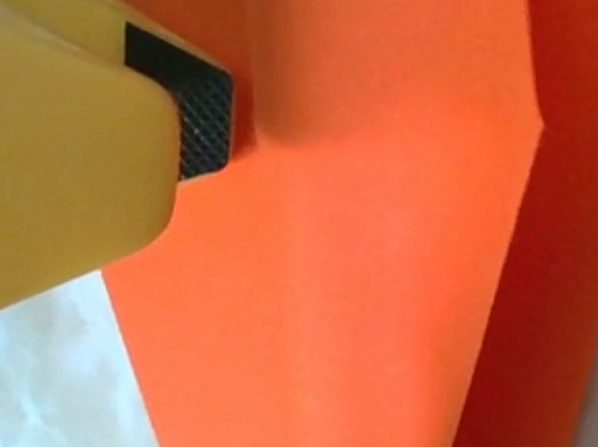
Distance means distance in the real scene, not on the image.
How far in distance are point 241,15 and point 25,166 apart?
0.057 m

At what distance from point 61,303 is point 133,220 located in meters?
0.086

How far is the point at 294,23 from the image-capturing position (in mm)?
110

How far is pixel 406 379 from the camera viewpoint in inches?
3.99

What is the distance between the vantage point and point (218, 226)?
0.409ft

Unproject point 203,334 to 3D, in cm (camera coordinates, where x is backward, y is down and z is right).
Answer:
(-12.9, 1.7, -1.4)

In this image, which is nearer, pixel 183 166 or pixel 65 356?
pixel 183 166

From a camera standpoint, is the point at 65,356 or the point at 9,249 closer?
the point at 9,249

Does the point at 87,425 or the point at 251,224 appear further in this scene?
the point at 87,425

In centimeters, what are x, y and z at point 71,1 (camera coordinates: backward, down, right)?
(-11.5, -3.0, -3.0)

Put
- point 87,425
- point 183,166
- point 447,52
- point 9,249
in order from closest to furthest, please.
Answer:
point 9,249 → point 447,52 → point 183,166 → point 87,425

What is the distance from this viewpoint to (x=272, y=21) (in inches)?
4.45

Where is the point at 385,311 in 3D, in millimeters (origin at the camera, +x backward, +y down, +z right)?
(-103, 11, 11)

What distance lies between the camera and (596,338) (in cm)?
8.3

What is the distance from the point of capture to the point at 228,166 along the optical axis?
0.122 metres

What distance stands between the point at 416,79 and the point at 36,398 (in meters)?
0.108

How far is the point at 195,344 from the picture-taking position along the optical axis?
0.131 metres

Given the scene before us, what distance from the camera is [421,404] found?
0.099 m

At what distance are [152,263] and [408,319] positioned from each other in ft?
0.168

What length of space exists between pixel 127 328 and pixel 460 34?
0.079 metres

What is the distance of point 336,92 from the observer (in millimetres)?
106

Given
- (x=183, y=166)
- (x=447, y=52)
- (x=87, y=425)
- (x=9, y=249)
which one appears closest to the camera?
(x=9, y=249)

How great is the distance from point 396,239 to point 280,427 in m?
0.036
